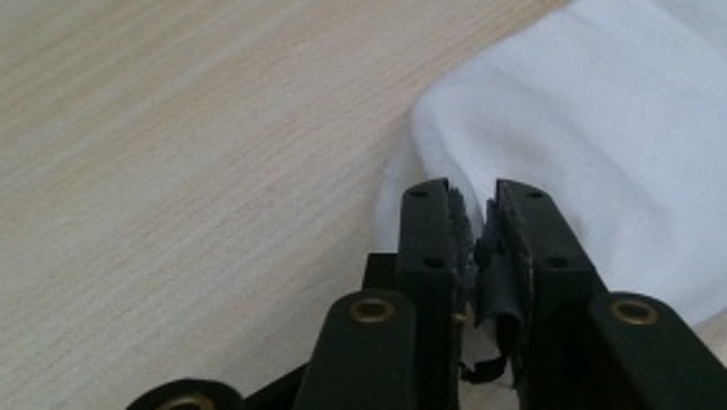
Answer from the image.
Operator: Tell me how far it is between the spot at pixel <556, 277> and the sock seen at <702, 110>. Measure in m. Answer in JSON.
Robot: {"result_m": 0.081}
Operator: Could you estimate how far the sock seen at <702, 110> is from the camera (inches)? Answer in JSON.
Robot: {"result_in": 4.8}
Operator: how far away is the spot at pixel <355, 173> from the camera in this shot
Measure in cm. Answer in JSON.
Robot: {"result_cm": 13.5}
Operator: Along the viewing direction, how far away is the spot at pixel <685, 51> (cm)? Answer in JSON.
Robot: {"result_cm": 13.0}
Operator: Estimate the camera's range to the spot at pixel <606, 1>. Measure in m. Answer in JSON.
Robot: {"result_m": 0.140}
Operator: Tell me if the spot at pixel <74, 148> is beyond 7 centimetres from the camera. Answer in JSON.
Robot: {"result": true}
